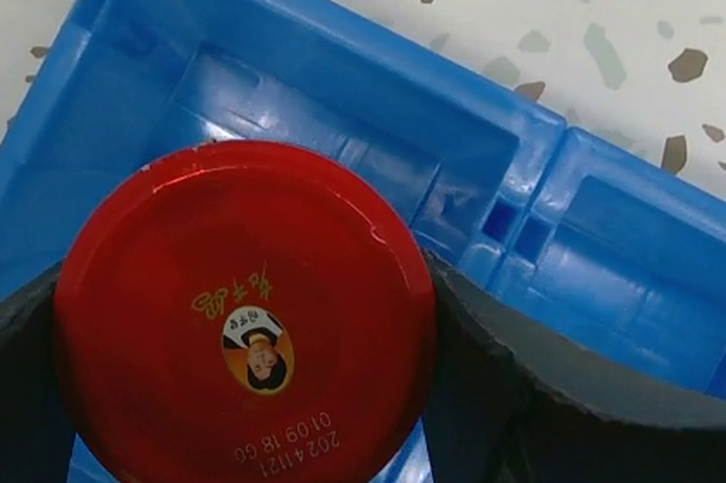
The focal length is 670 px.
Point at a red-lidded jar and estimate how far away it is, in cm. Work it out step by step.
Position in the image: (245, 298)
Edge pixels: (59, 333), (434, 333)
Span in pixels = 434 - 59 = 375 px
Actual span ≈ 6.4 cm
Depth = focal length * actual span / span in pixels = 670 * 6.4 / 375 = 11.4 cm
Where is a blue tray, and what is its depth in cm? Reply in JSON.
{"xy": [184, 47], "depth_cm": 29.4}
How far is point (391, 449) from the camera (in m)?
0.113
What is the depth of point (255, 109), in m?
0.314
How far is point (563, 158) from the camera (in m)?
0.198
